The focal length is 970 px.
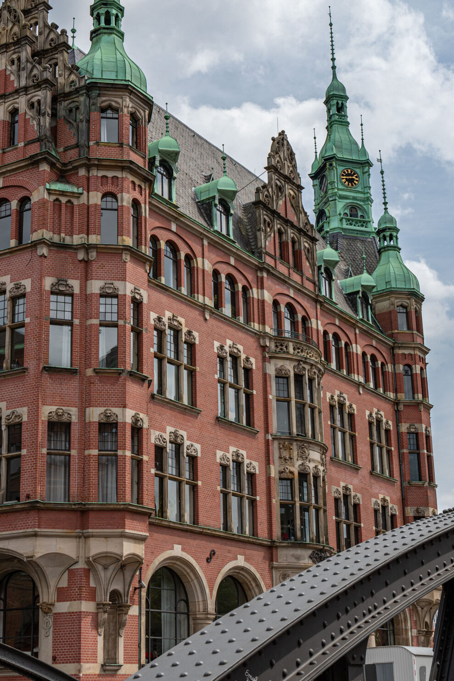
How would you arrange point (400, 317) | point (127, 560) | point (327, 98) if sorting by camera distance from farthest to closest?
point (327, 98) > point (400, 317) > point (127, 560)

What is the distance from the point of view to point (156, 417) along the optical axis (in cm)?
2852

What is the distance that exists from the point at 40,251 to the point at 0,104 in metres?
5.32

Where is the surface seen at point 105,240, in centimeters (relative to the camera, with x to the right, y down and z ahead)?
(-342, -279, 2769)

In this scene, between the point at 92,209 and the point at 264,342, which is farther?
the point at 264,342

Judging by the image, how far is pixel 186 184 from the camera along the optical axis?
114 ft

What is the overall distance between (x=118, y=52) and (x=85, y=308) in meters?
8.36

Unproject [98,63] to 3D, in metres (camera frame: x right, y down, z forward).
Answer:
(-3.79, -8.13, 29.42)

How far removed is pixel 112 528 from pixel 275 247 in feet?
49.8

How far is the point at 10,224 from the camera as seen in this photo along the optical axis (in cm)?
2808

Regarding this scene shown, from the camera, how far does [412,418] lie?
148 feet

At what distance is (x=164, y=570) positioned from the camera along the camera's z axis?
1121 inches

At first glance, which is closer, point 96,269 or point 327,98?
point 96,269

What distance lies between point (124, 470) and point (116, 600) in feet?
11.1

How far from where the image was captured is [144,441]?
26.8 meters

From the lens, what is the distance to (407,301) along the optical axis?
46574mm

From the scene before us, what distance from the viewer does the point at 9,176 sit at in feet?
93.0

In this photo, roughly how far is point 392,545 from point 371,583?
500 millimetres

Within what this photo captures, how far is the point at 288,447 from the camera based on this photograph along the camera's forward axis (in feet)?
110

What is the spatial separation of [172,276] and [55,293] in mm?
4923

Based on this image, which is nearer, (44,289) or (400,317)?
(44,289)

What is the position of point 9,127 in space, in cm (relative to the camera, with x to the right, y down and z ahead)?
(-636, -619, 2908)

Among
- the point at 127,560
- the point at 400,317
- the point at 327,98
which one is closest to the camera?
the point at 127,560
